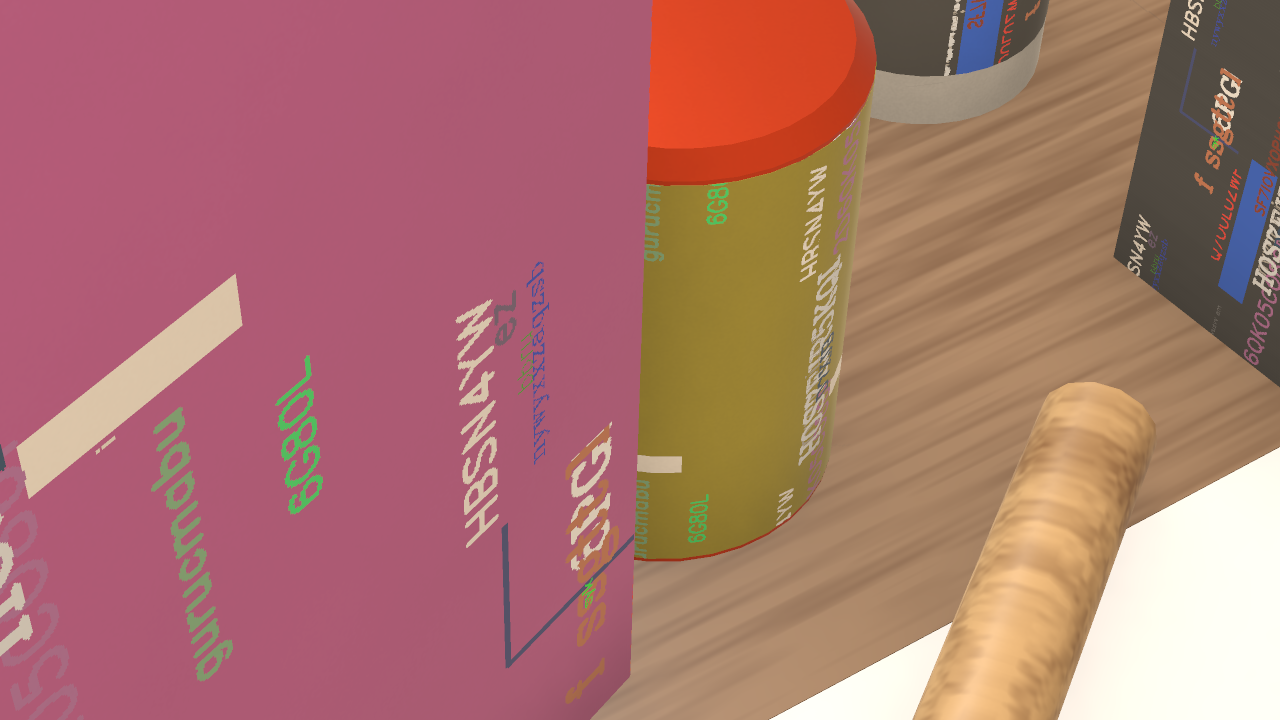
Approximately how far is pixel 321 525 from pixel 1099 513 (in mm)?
188

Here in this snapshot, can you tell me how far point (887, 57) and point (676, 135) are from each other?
173 mm

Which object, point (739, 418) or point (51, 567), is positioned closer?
point (51, 567)

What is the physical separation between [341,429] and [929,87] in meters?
0.282

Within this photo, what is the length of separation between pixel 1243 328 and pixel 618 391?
186 mm

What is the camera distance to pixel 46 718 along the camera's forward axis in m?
0.306

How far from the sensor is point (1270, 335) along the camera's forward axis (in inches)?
20.66

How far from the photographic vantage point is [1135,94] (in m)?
0.601

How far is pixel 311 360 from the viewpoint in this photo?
1.050 ft

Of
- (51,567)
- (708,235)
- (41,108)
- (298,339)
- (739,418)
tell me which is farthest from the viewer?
(739,418)

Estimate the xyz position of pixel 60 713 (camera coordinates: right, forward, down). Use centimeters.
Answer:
(-7.4, 30.8, 4.5)

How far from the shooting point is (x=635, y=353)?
405 mm

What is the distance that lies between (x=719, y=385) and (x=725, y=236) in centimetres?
3.8

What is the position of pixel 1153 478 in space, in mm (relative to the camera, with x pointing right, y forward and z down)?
(109, 511, 25)

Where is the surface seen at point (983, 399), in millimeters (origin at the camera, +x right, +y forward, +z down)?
(75, 526, 9)

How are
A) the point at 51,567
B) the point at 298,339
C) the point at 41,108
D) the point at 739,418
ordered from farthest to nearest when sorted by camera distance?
the point at 739,418 > the point at 298,339 > the point at 51,567 > the point at 41,108

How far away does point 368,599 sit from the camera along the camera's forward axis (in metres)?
0.364

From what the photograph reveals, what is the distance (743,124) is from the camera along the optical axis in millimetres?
419

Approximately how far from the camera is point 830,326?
46.4 cm

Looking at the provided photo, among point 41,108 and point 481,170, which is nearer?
point 41,108

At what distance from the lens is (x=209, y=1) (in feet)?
0.879

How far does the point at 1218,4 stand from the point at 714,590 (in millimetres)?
158

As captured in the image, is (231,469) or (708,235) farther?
(708,235)
